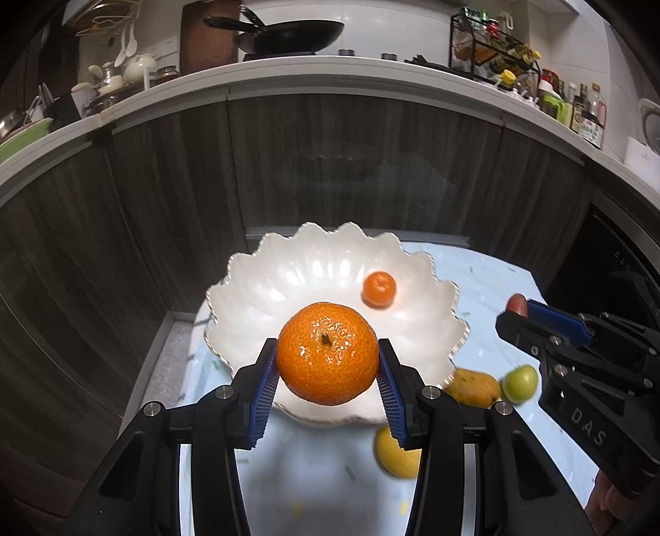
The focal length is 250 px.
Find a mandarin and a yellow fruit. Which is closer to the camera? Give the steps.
Mandarin: at (380, 289), depth: about 31.6 cm
Yellow fruit: at (396, 454), depth: about 16.6 cm
Comparison: 16.6 < 31.6
Answer: yellow fruit
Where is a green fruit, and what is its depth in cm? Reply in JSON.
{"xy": [521, 382], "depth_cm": 20.6}
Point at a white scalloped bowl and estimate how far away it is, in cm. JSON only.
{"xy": [314, 268], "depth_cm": 36.3}
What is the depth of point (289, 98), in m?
0.39
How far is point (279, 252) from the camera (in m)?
0.35
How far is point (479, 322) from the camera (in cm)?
31.9
